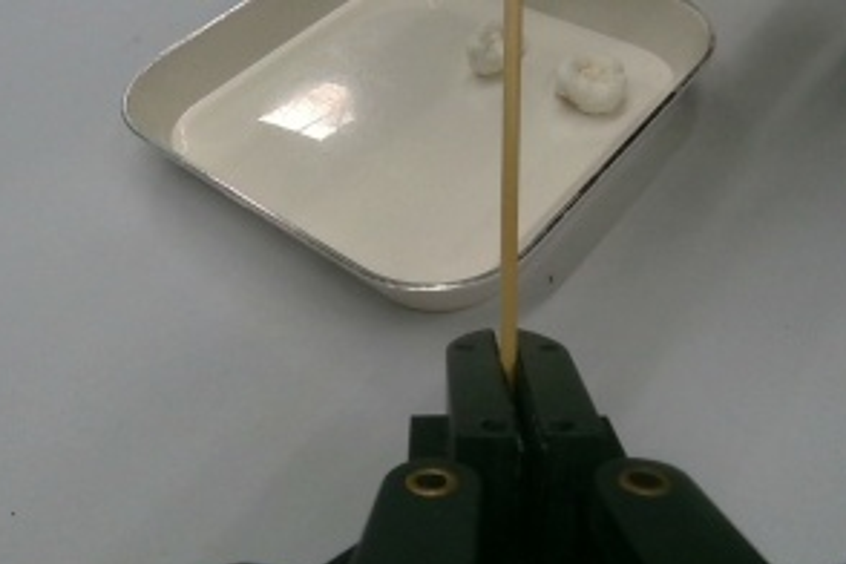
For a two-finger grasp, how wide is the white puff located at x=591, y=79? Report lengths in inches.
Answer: 0.8 inches
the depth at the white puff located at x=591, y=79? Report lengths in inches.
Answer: 7.6 inches
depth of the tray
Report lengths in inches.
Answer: 8.4 inches
